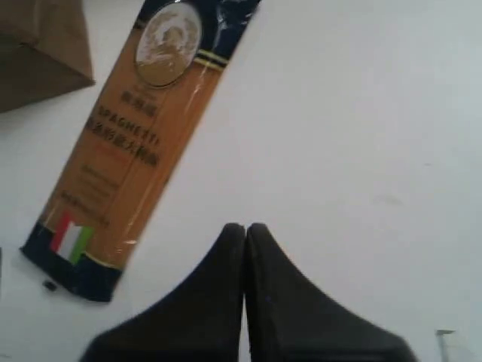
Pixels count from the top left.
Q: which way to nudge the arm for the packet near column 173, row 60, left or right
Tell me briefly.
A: I'd say left.
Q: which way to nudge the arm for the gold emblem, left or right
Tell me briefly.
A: I'd say left.
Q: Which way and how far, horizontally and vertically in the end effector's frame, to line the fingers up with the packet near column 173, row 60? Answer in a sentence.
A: It's 5.2 cm left and 4.8 cm up in the gripper's frame.
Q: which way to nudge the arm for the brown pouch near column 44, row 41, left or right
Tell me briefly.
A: I'd say left.
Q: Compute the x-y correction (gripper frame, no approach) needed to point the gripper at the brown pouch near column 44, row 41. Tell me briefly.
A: It's 14.7 cm left and 6.2 cm up.
